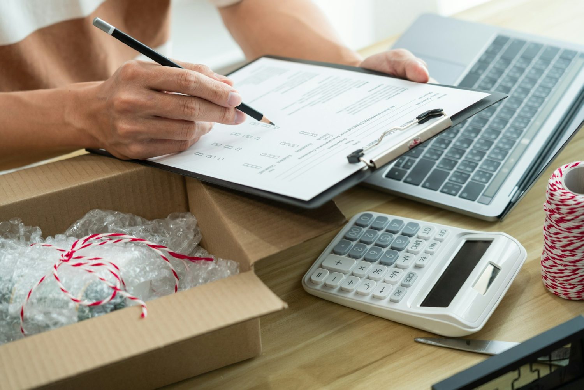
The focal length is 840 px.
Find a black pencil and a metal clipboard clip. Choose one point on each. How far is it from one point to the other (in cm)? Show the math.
Black pencil: at (163, 61), depth ≈ 68.1 cm
Metal clipboard clip: at (408, 144), depth ≈ 61.6 cm
Difference across the image ≈ 20.2 cm
Depth difference = 68.1 − 61.6 = 6.5 cm
Distance = √(difference across the image² + depth difference²) = √(20.2² + 6.5²) = 21.2 cm
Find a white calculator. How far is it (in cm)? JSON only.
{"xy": [417, 271], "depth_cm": 63.0}
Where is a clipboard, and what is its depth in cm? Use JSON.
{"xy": [352, 178], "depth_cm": 59.8}
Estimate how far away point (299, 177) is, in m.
0.611
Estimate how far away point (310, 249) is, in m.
0.703
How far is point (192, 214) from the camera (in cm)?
71.3
